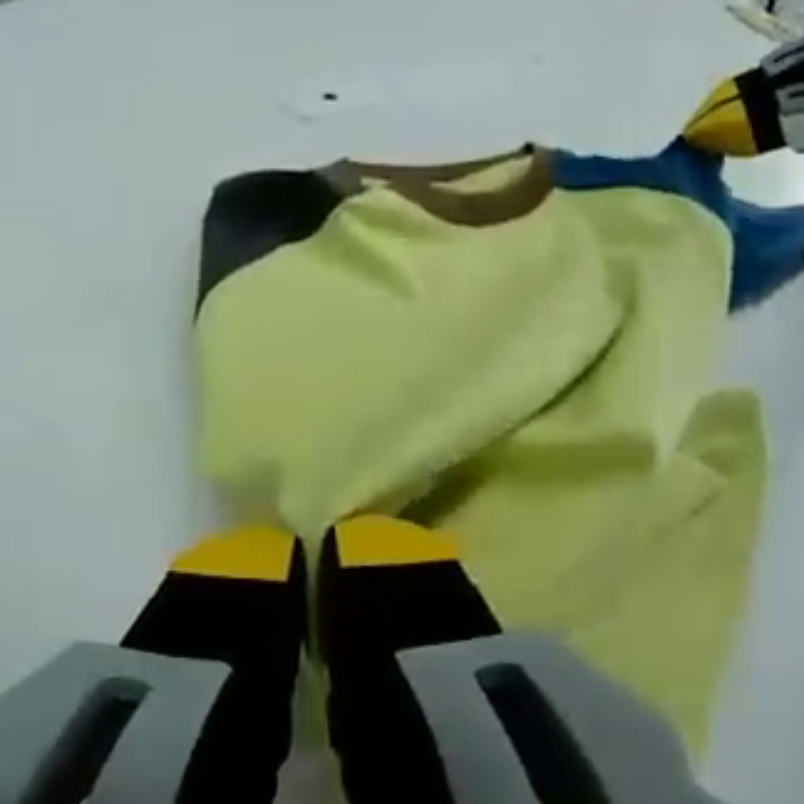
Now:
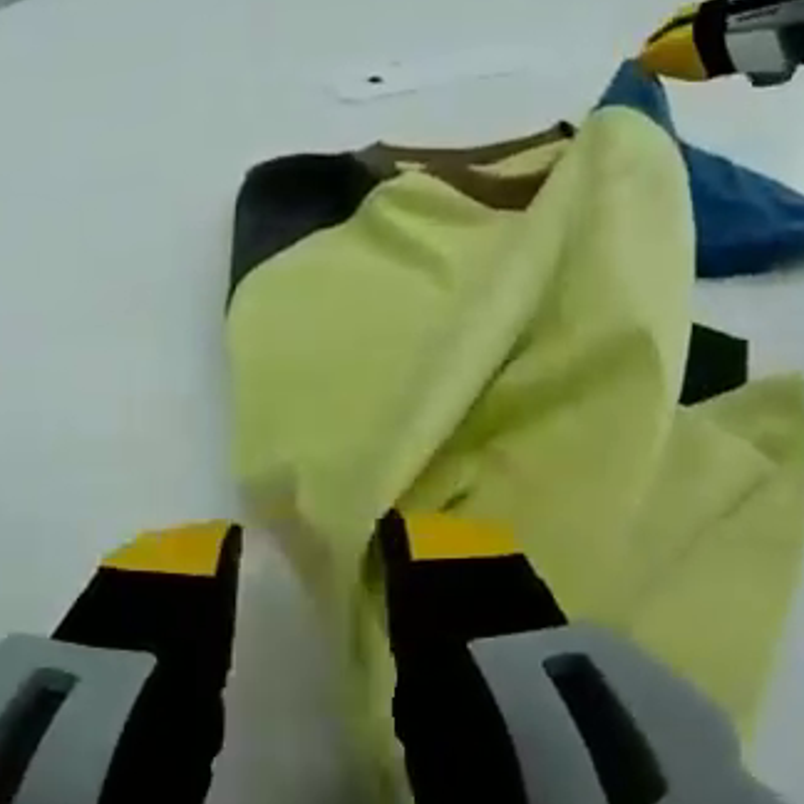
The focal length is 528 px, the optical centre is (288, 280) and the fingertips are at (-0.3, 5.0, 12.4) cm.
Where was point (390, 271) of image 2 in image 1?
[354, 285]
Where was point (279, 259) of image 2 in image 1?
[246, 272]
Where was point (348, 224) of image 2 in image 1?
[314, 239]
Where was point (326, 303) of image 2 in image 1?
[285, 315]
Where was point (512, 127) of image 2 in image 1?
[466, 144]
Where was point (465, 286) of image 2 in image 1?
[428, 299]
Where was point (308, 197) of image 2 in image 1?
[275, 212]
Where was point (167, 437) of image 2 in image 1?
[140, 445]
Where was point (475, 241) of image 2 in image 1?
[436, 256]
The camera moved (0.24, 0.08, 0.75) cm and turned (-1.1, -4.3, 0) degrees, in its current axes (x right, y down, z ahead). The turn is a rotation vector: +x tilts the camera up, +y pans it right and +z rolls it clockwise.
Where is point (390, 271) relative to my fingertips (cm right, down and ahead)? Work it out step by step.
Match in image 1: (354, 285)
Lens distortion: small
Without the rotation = (354, 285) rotated by (1.1, 4.3, 0) degrees = (395, 275)
Shift in x = 395 - 390 = 5 px, too small to triangulate
Depth ~ 20.4 cm
Right of the camera = (x - centre x) * depth / focal length = (390 - 288) * 20.4 / 528 = 3.9 cm
Down from the camera = (y - centre y) * depth / focal length = (271 - 280) * 20.4 / 528 = -0.3 cm
Offset = (right, down, depth) - fingertips = (3.9, -0.3, 20.4) - (-0.3, 5.0, 12.4) = (4.2, -5.3, 8.0) cm
Between the fingers? no
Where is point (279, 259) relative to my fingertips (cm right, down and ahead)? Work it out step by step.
Match in image 1: (246, 272)
Lens distortion: small
Without the rotation = (246, 272) rotated by (1.1, 4.3, 0) degrees = (286, 262)
Shift in x = 286 - 279 = 7 px, too small to triangulate
Depth ~ 20.3 cm
Right of the camera = (x - centre x) * depth / focal length = (279 - 288) * 20.3 / 528 = -0.3 cm
Down from the camera = (y - centre y) * depth / focal length = (259 - 280) * 20.3 / 528 = -0.8 cm
Offset = (right, down, depth) - fingertips = (-0.3, -0.8, 20.3) - (-0.3, 5.0, 12.4) = (0.0, -5.8, 7.9) cm
Between the fingers? no
